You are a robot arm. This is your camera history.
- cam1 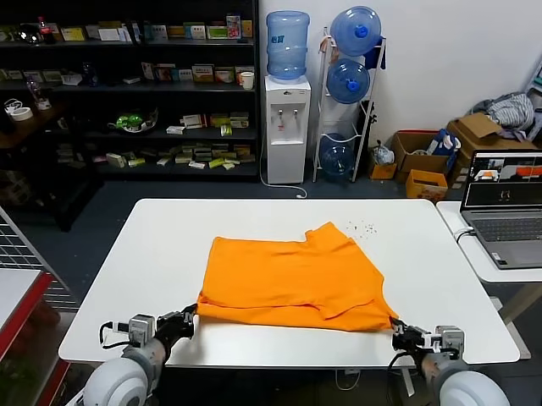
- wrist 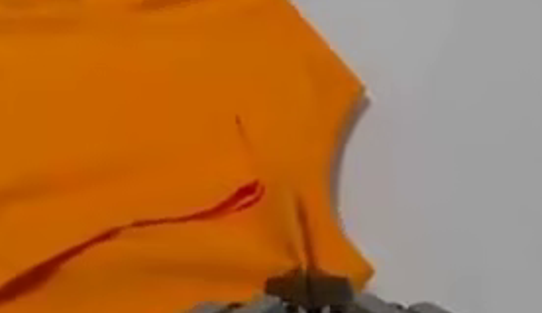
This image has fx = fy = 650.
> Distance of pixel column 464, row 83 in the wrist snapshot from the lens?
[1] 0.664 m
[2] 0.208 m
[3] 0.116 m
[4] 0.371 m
4
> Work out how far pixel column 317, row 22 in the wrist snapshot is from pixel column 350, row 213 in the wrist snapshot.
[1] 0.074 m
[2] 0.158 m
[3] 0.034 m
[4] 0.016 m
2
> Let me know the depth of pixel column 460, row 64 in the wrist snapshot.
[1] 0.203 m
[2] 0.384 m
2
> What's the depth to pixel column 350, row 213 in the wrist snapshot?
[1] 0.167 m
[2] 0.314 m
2
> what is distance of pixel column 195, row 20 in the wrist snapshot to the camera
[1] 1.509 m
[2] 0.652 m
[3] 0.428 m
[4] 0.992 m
3
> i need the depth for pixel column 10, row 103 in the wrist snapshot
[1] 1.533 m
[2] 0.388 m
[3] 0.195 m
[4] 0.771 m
2
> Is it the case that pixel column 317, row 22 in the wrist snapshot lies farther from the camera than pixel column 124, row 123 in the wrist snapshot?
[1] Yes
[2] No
1
